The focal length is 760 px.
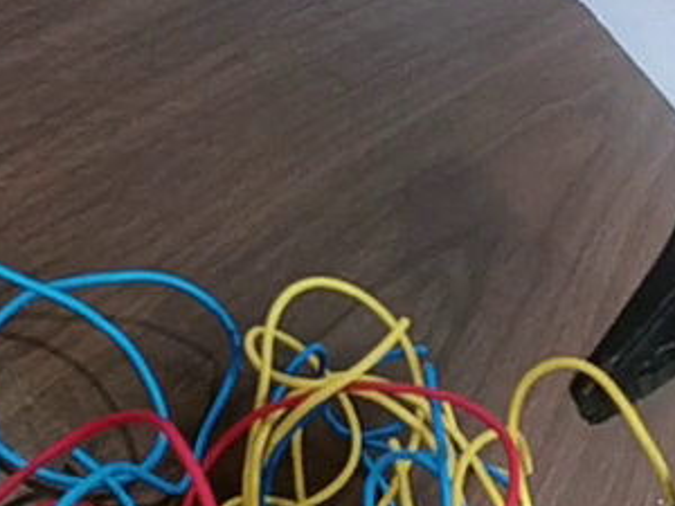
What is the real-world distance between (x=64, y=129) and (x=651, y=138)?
30.7cm

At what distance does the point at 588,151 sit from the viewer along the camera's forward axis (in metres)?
0.323

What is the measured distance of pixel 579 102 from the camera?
0.346 metres

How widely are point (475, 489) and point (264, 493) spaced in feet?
0.212

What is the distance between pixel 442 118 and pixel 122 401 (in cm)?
16.6

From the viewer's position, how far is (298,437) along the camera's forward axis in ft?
0.562

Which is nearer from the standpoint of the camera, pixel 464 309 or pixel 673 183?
pixel 464 309

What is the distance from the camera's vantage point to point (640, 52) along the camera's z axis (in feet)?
1.549

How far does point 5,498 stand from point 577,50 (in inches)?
13.63

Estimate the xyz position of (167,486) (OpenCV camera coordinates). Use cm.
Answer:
(-3.4, 4.7, 14.5)

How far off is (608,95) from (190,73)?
0.796ft

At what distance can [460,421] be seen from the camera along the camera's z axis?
8.03 inches

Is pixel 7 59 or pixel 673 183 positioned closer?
pixel 7 59

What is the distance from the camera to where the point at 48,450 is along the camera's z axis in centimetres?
13.1

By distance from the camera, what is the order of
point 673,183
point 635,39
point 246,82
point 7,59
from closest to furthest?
point 7,59 → point 246,82 → point 673,183 → point 635,39

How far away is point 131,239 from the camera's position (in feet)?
0.579

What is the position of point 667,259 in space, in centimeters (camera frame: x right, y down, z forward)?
(6.0, 0.2, 12.9)

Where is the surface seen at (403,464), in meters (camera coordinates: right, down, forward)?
(0.015, 0.048, 0.169)

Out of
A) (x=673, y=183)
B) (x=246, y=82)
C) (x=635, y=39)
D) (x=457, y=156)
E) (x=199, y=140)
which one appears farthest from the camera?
(x=635, y=39)

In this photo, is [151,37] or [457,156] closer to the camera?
[151,37]

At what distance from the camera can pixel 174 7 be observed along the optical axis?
22.4 centimetres

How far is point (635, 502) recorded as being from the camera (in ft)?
0.736

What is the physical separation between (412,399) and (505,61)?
0.681ft
